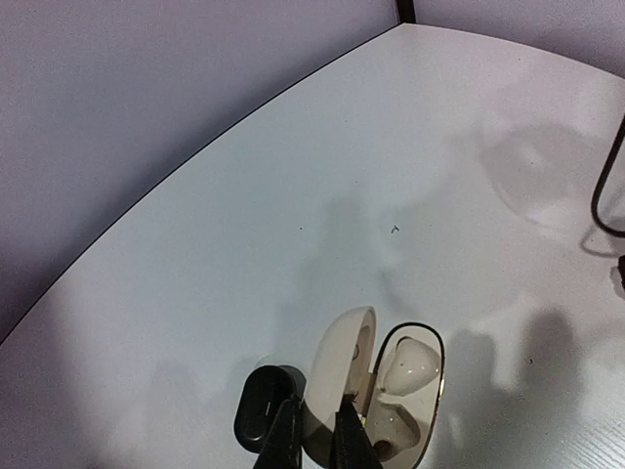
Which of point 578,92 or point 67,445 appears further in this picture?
point 578,92

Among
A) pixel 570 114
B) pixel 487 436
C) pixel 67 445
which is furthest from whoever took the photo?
pixel 570 114

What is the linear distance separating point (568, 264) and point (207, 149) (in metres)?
0.489

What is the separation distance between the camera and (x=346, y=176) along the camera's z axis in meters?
0.368

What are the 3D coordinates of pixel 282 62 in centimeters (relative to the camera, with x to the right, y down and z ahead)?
(-3.9, -31.5, 55.2)

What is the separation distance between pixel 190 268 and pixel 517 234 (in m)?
0.328

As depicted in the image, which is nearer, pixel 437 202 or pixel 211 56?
pixel 437 202

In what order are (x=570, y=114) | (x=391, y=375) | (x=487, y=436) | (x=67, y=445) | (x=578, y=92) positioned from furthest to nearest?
(x=578, y=92)
(x=570, y=114)
(x=67, y=445)
(x=487, y=436)
(x=391, y=375)

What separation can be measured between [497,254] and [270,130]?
35.2 centimetres

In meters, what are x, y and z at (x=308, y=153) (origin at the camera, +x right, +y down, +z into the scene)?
(0.005, -0.103, 0.413)

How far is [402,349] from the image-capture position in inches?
4.08

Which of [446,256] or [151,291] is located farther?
[151,291]

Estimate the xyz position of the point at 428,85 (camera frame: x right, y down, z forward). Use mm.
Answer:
(185, -224, 443)

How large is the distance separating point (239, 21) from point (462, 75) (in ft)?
1.193

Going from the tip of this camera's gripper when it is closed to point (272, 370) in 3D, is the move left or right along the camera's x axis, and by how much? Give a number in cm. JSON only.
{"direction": "left", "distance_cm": 2.5}

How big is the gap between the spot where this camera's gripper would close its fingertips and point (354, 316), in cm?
3.4

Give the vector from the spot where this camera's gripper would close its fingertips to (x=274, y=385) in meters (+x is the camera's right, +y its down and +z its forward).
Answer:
(-0.023, 0.052, 0.129)

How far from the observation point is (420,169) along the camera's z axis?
0.343 metres

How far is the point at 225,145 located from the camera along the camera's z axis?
48.6cm

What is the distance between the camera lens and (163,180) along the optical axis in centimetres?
48.1

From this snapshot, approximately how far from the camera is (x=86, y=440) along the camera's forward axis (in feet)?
0.808

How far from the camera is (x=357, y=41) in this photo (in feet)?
2.074

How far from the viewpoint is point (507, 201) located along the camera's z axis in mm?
283

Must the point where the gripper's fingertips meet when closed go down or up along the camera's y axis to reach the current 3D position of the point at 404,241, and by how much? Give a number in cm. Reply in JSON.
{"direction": "up", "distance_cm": 4.9}

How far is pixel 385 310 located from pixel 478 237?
0.352 ft

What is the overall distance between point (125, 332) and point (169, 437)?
0.134 meters

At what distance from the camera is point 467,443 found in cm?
17.6
